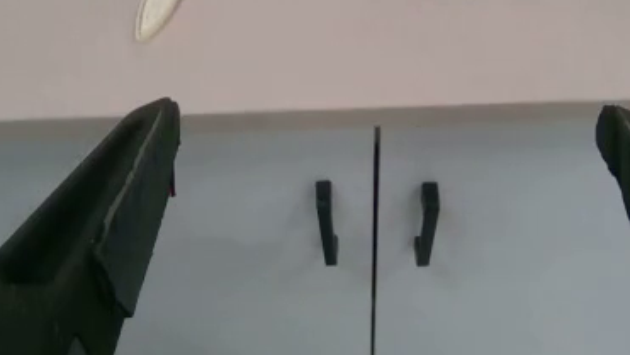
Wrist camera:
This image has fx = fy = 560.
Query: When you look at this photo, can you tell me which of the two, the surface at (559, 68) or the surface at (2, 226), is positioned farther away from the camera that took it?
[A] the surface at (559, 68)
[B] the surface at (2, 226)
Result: B
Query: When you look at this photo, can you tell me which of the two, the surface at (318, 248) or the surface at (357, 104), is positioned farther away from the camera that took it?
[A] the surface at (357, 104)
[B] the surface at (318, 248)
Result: B
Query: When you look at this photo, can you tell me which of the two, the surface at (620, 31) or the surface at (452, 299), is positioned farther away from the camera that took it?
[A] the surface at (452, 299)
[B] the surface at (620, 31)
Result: A
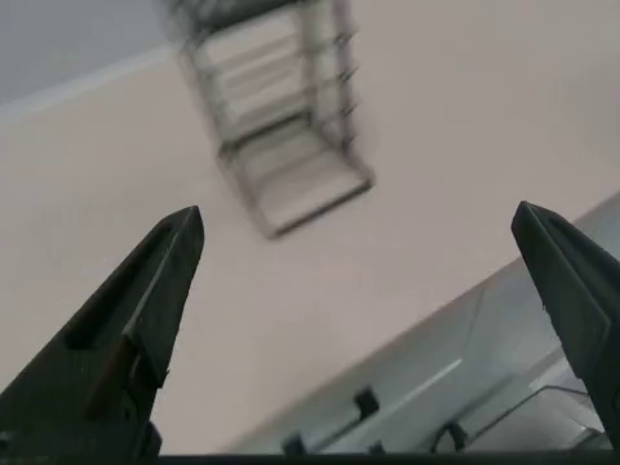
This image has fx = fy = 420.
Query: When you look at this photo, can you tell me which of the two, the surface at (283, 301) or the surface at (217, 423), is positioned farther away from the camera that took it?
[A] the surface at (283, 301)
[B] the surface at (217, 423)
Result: A
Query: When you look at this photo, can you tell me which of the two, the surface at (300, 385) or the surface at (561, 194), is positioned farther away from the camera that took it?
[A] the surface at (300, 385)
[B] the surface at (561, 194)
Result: B
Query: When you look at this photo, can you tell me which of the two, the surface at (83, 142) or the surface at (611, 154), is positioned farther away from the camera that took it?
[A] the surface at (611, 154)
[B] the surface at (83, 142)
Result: B
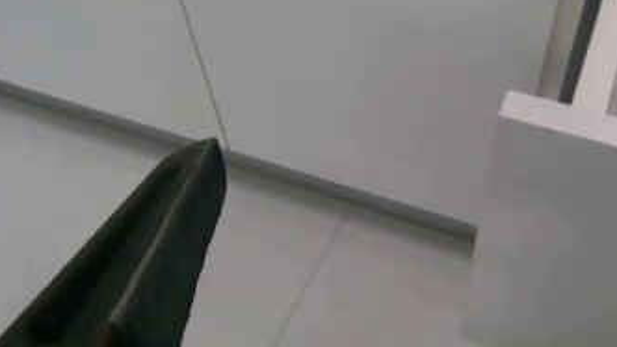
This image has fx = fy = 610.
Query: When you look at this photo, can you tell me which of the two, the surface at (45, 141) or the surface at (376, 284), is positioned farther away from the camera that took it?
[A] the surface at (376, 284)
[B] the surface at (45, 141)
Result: B
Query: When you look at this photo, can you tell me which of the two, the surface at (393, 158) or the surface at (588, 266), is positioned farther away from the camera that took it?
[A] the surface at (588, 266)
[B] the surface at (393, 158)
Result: B
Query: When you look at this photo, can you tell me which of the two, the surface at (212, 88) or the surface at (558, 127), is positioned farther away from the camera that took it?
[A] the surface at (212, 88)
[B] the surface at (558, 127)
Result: A
